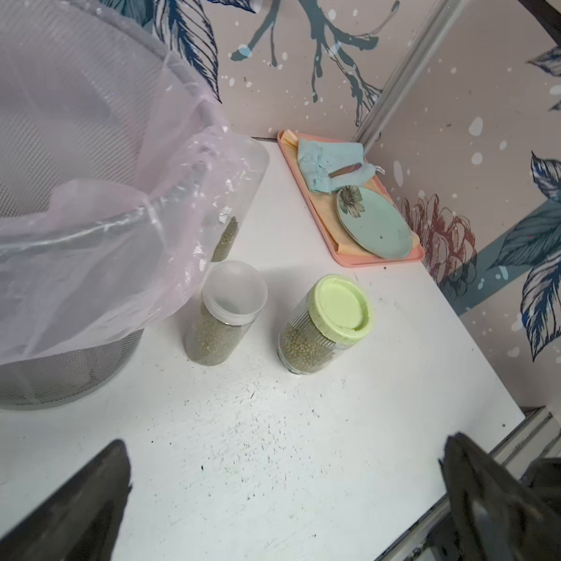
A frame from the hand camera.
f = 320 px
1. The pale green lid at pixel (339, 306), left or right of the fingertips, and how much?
I'd say 2.6in to the right.
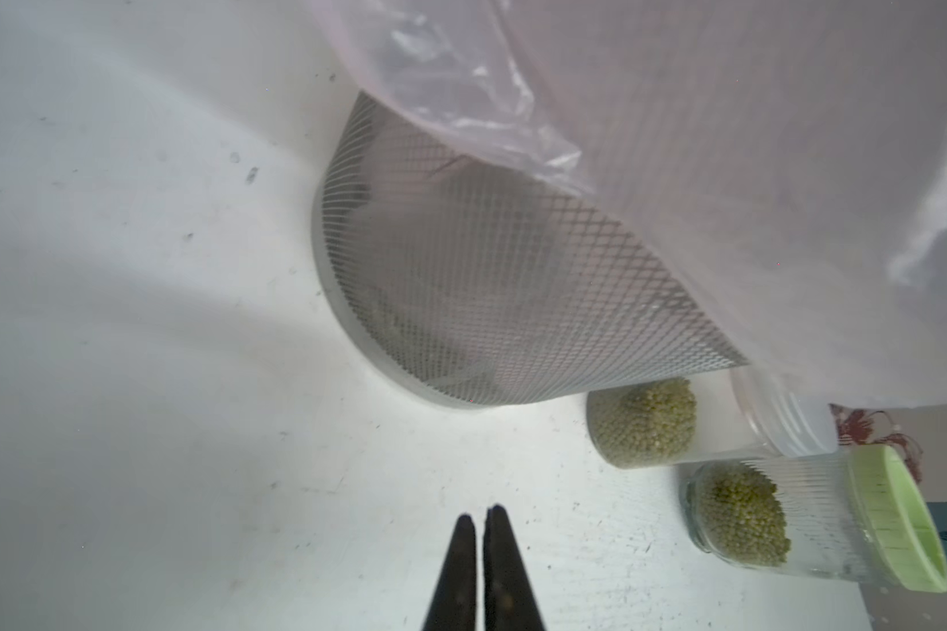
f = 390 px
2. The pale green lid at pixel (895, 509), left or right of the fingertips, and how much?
I'd say 9.8in to the right.
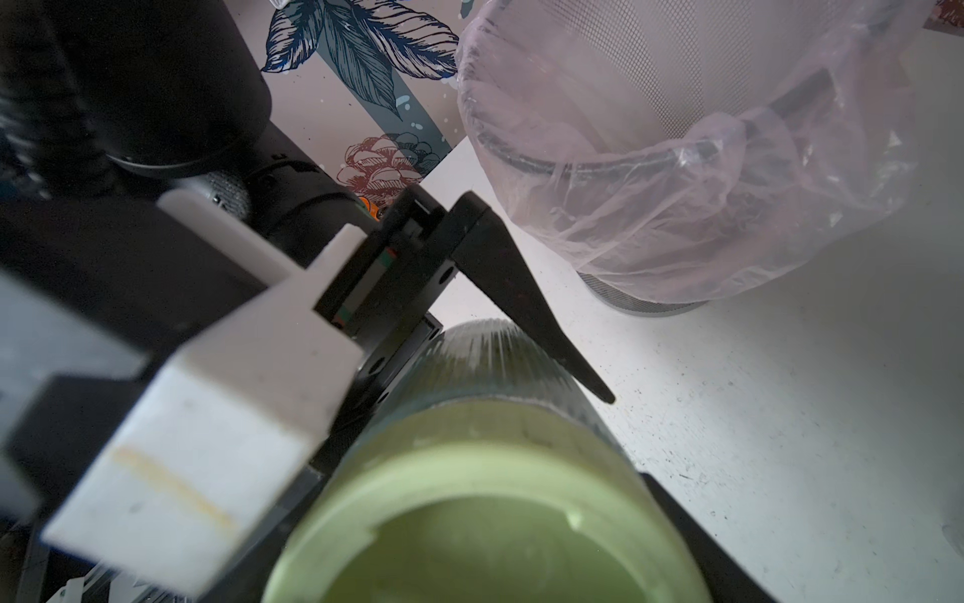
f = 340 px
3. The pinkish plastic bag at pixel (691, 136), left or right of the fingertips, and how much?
I'd say 3.6in to the right.
